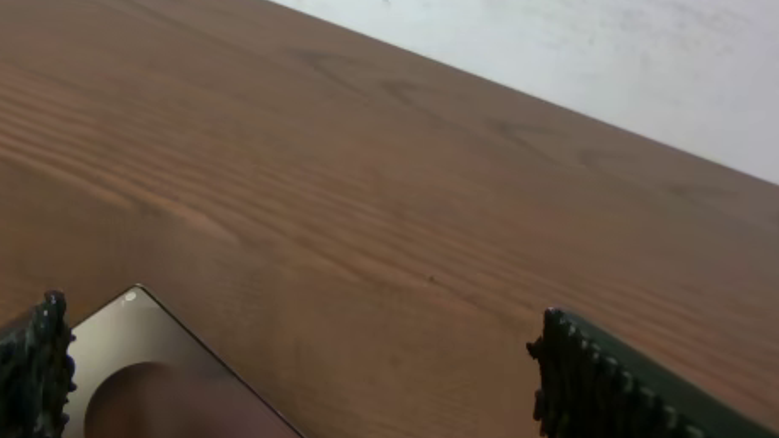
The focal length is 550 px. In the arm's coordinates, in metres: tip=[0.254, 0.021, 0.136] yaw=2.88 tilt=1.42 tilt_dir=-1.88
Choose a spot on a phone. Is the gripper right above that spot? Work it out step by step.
Phone: at (162, 398)
Spot straight below the gripper: below the image
Gap right in the image ≈ -0.018 m
Gap up in the image ≈ 0.063 m
Image right, in the arm's axes = (cos(yaw), sin(yaw)) = (cos(2.88), sin(2.88)) = (-0.966, 0.259)
Image up, in the arm's axes = (-sin(yaw), cos(yaw)) = (-0.259, -0.966)
Move = gap right × image right + gap up × image up = -0.018 × (-0.966, 0.259) + 0.063 × (-0.259, -0.966) = (0.001, -0.066) m
Goal = tip + move = (0.254, 0.021) + (0.001, -0.066) = (0.255, -0.045) m
Length of the move = √(0.001² + (-0.066)²) = 0.066 m
Lined up (within 0.02 m)? 0.066 ≥ 0.02, so no
